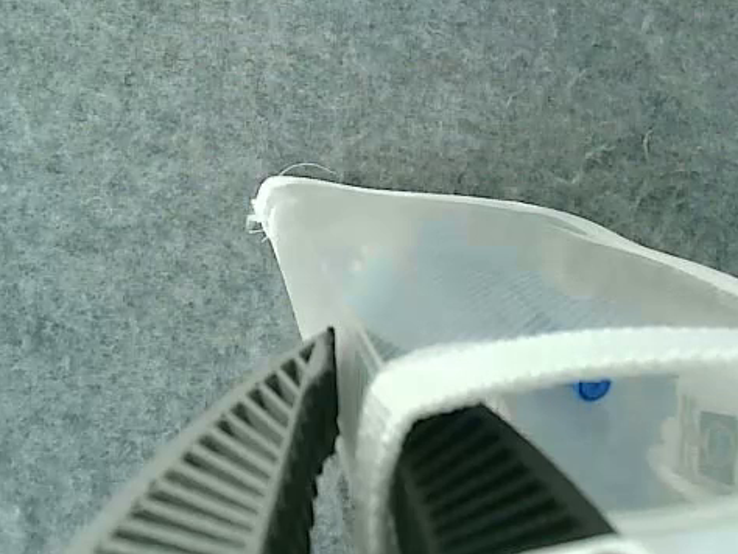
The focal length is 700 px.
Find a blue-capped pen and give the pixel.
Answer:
(593,391)

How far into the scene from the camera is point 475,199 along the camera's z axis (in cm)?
29.3

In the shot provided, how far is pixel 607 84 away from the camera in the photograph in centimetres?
29.8

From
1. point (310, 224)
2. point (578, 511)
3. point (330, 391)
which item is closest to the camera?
point (578, 511)

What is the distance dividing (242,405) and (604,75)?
0.807ft

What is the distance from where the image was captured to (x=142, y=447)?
286mm

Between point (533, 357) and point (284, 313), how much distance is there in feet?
0.621

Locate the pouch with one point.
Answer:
[511,271]

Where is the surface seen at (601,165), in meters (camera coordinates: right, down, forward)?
(0.100, -0.048, 0.296)

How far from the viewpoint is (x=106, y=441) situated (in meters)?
0.285

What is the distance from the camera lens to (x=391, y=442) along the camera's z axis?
10.4cm

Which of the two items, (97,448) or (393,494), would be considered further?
(97,448)

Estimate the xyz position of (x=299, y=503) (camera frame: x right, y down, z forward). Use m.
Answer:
(-0.010, 0.033, 0.104)

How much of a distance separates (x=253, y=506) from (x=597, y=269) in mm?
216

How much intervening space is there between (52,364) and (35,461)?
1.48 inches

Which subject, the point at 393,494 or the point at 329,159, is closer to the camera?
the point at 393,494

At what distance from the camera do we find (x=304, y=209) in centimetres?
27.3

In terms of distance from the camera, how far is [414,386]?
106mm

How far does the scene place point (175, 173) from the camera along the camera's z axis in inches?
11.47
